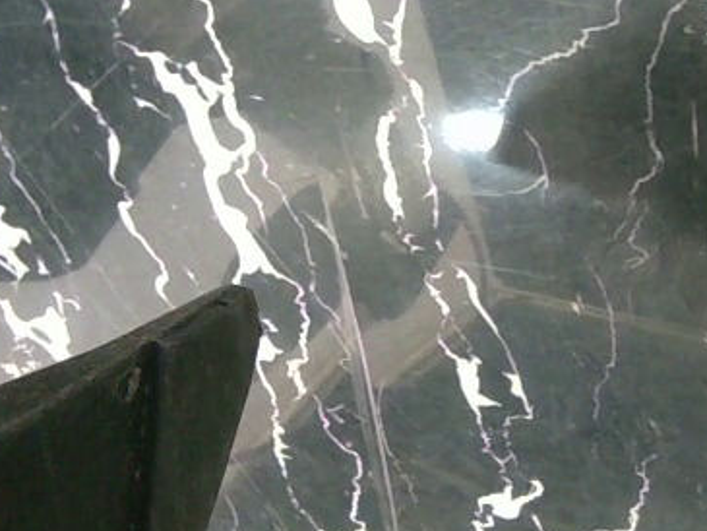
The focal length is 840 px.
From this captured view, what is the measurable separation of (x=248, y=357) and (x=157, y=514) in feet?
0.135

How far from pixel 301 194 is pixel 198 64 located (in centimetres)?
4.1

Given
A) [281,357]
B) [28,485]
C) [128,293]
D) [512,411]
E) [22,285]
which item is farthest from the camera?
[22,285]

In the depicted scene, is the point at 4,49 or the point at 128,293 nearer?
the point at 4,49

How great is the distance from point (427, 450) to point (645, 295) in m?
0.085

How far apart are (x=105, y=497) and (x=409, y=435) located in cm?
14.1

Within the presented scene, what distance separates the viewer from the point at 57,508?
96 millimetres

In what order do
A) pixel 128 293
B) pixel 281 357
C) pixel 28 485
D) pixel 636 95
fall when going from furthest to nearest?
pixel 128 293 → pixel 281 357 → pixel 636 95 → pixel 28 485

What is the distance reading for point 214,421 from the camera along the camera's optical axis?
5.46 inches

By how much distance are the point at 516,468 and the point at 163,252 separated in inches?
4.58

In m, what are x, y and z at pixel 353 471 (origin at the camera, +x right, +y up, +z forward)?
(0.001, -0.060, 0.256)

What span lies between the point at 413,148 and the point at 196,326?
81 millimetres

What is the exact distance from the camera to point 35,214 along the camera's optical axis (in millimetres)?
277

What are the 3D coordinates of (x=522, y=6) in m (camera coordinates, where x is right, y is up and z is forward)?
(0.034, 0.052, 0.164)

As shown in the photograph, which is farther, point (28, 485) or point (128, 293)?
point (128, 293)

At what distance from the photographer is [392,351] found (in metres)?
0.226

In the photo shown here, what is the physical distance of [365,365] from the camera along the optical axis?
0.234 m

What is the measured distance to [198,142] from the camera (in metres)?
0.229

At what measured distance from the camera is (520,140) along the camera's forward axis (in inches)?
7.01

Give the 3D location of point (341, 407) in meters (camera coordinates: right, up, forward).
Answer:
(-0.002, -0.040, 0.246)

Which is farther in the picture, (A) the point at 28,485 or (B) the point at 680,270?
(B) the point at 680,270

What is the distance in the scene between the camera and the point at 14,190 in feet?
0.912

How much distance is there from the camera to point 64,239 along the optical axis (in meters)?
0.276
